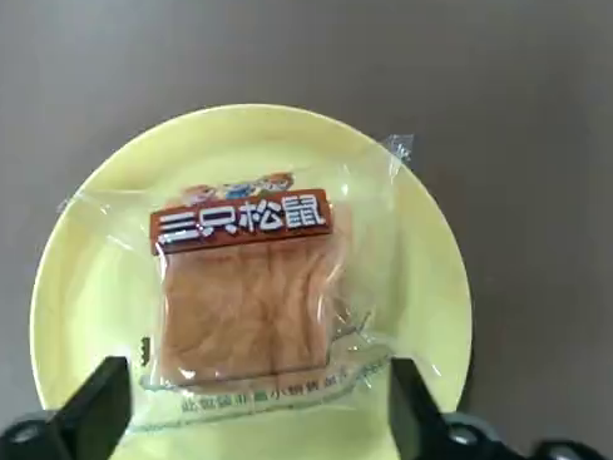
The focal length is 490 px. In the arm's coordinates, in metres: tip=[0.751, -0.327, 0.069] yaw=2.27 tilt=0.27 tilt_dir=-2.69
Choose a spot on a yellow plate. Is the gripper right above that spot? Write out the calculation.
Yellow plate: at (315, 455)
Going straight down, the gripper lands at: (262, 362)
Error right in the image ~ 0.023 m
Error up in the image ~ -0.048 m
Image right, in the arm's axes = (cos(yaw), sin(yaw)) = (cos(2.27), sin(2.27)) = (-0.644, 0.765)
Image up, in the arm's axes = (-sin(yaw), cos(yaw)) = (-0.765, -0.644)
Move = error right * image right + error up * image up = 0.023 * (-0.644, 0.765) + (-0.048) * (-0.765, -0.644) = (0.022, 0.049) m
Goal = tip + move = (0.751, -0.327) + (0.022, 0.049) = (0.773, -0.278) m
Length of the move = sqrt(0.022**2 + 0.049**2) = 0.054 m
Lined up (within 0.02 m)? 0.054 >= 0.02, so no
